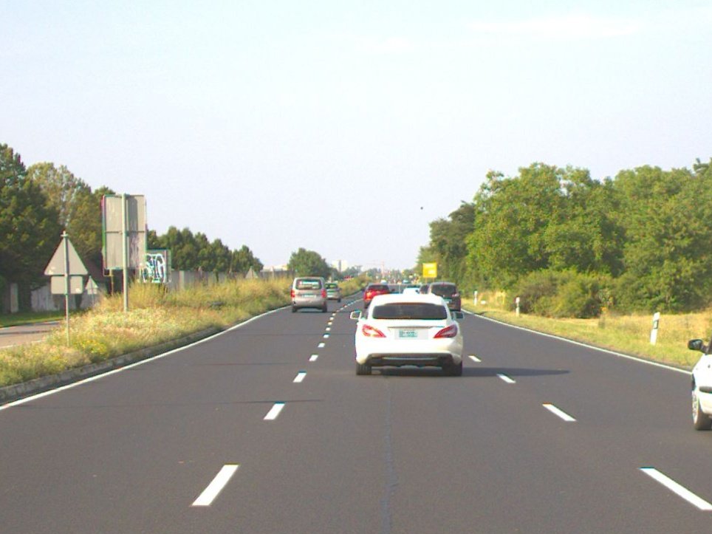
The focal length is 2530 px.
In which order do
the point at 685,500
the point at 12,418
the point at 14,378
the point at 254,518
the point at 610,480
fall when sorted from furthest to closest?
the point at 14,378, the point at 12,418, the point at 610,480, the point at 685,500, the point at 254,518

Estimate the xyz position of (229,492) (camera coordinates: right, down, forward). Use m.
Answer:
(-0.94, 1.66, 18.79)

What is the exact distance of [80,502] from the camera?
59.1ft

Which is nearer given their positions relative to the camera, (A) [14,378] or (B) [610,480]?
(B) [610,480]

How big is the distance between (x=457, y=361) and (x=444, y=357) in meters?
0.26

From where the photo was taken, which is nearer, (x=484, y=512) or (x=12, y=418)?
(x=484, y=512)

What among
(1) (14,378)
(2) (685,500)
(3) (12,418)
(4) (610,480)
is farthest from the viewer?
(1) (14,378)

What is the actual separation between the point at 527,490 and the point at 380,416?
10.4 metres

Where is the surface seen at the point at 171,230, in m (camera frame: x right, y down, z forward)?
(-5.69, -1.11, 78.46)

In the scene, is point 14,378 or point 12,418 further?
point 14,378

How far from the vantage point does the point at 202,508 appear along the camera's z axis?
17.5 metres

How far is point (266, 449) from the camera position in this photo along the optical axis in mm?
23763

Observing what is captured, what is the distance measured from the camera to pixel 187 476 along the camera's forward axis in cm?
2037

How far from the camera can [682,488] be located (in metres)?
19.4

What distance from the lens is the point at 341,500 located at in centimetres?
1825

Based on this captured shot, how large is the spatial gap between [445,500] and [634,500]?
4.57ft

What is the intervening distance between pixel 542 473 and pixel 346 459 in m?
2.29

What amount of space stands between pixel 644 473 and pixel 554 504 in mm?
3136

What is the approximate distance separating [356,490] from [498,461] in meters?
3.51

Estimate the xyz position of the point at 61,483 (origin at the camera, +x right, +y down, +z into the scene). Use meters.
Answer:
(-2.27, 1.66, 19.57)

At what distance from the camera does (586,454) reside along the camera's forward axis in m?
23.3

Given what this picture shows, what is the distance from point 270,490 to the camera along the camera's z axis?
19.0 metres

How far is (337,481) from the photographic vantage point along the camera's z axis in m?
19.9
